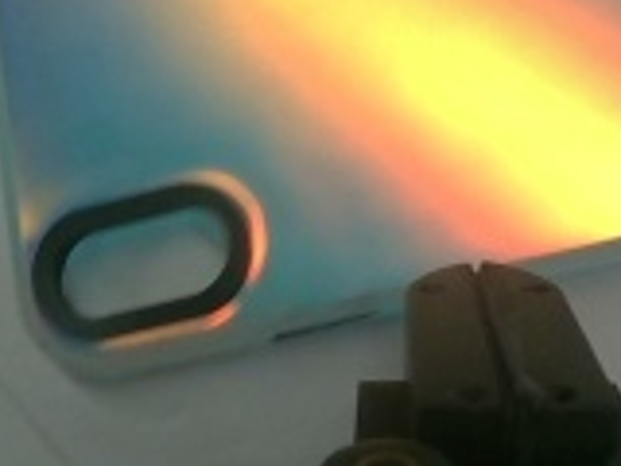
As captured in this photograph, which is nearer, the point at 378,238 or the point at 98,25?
the point at 378,238

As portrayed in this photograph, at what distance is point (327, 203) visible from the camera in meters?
0.128

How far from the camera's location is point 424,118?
5.01 inches

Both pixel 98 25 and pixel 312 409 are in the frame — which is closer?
pixel 312 409

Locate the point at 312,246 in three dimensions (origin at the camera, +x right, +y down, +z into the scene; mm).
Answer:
(1, 2, 127)

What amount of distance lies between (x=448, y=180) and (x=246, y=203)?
3.1 cm

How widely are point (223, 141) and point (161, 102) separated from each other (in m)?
0.013

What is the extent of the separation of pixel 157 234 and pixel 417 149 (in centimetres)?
4.2

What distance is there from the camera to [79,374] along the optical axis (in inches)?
5.16

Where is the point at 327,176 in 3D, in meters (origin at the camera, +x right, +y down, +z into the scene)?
(0.003, -0.008, 0.129)

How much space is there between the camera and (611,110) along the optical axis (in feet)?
0.396

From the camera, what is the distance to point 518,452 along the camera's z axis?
7.2 centimetres

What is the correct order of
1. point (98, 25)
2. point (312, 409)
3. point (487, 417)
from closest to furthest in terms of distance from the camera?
point (487, 417), point (312, 409), point (98, 25)

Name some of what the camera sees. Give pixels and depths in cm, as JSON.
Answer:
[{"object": "iridescent phone case", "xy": [510, 79], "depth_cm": 12.6}]

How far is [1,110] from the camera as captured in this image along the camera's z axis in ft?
0.478

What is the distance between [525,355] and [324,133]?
0.198ft

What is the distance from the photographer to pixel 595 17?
0.125 m

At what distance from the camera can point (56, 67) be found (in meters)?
0.145
